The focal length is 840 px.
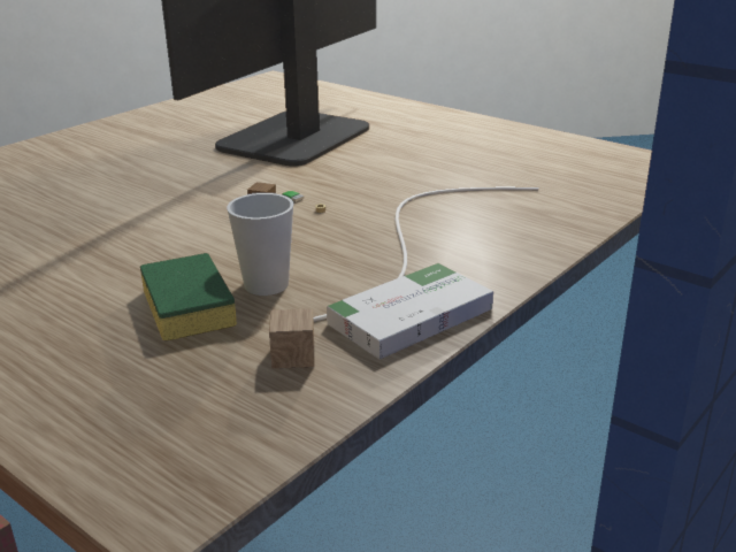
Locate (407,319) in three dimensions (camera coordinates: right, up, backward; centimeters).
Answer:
(3.7, -4.1, -79.4)

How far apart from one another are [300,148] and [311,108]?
8.1 centimetres

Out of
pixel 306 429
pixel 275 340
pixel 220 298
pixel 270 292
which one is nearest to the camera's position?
pixel 306 429

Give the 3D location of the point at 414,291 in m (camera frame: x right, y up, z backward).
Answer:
(0.047, -0.016, -0.841)

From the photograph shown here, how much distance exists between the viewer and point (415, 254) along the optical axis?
963 millimetres

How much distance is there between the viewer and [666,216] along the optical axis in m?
0.209

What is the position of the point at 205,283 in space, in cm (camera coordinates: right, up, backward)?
(-16.3, -0.7, -84.0)

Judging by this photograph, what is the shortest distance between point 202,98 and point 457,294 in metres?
0.888

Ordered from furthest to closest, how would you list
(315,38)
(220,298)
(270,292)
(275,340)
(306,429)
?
(315,38), (270,292), (220,298), (275,340), (306,429)

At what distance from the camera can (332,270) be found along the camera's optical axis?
3.051 ft

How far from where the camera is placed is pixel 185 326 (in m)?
0.803

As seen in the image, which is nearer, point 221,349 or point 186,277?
point 221,349

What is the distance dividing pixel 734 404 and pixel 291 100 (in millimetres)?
1072

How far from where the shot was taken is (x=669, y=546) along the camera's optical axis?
0.263m

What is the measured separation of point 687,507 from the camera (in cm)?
26.6

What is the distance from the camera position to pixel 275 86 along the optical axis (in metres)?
1.615

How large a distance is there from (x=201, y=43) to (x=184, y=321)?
0.458 metres

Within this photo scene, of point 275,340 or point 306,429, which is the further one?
point 275,340

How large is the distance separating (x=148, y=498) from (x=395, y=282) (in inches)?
13.64

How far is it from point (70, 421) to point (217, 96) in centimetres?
98.0

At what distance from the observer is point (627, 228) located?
1034mm

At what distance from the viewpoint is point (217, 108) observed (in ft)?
4.888
